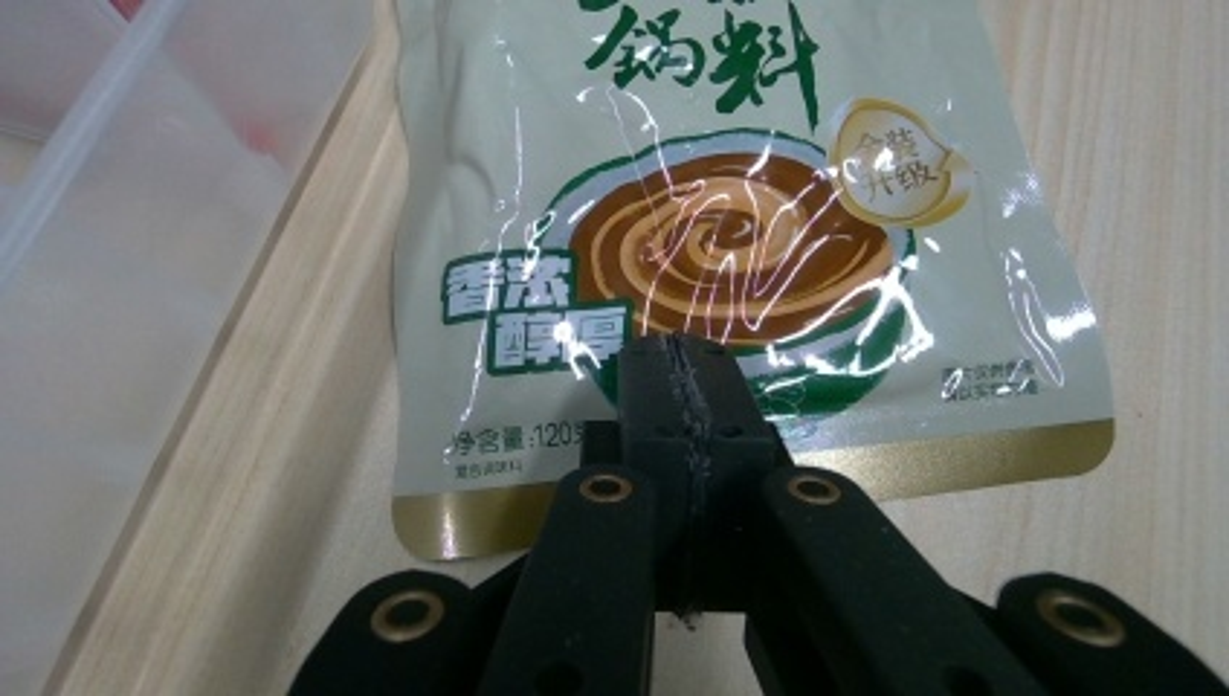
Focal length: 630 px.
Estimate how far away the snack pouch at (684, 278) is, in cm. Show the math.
Real size ~ 13.6 cm
Opposite edges: (395, 278), (1076, 278)
Size in the image = 1076 - 395 = 681 px
Depth = focal length * real size / size in the image = 630 * 13.6 / 681 = 12.6 cm
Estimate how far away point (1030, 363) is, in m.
0.12
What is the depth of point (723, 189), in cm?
11.9
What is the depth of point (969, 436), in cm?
11.6
